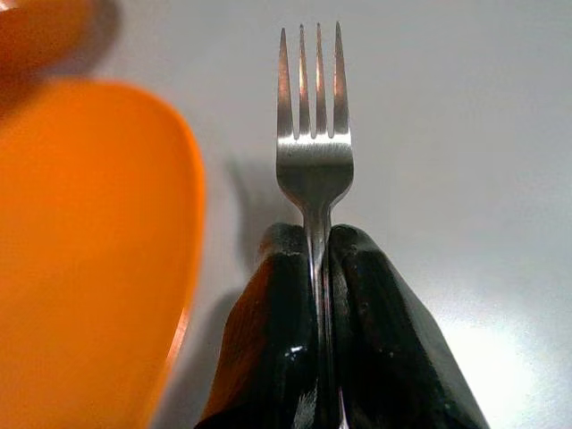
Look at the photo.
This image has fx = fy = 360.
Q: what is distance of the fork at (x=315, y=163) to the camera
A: The fork at (x=315, y=163) sits about 112 mm away.
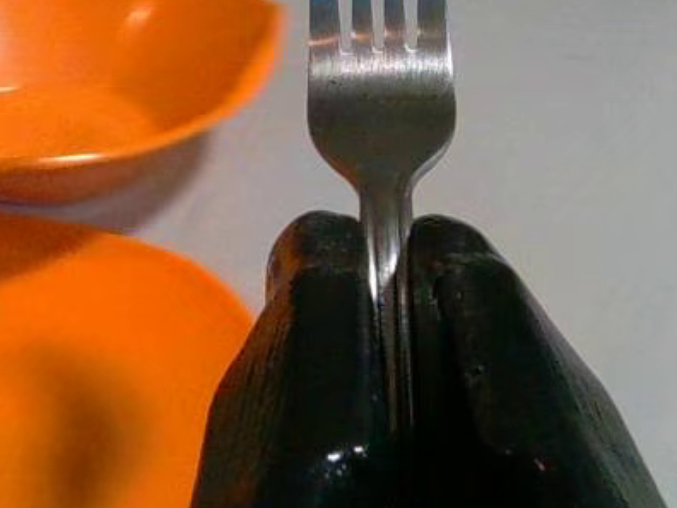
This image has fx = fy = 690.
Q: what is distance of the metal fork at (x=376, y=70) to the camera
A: The metal fork at (x=376, y=70) sits about 114 mm away.
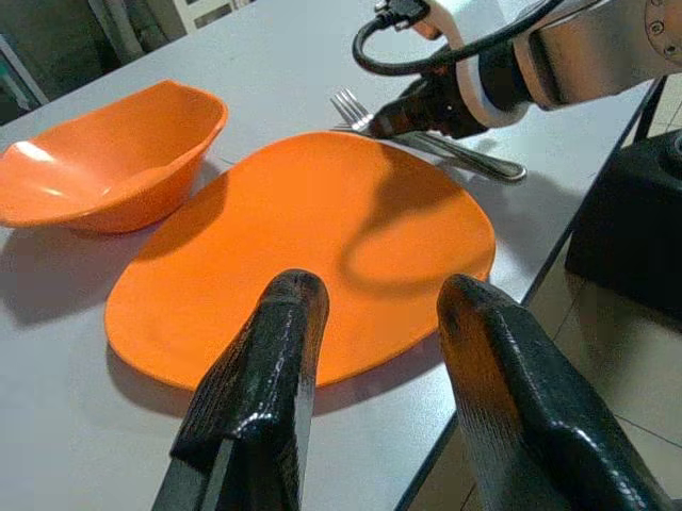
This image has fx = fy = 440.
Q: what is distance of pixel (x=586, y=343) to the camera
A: Pixel (x=586, y=343) sits about 887 mm away.
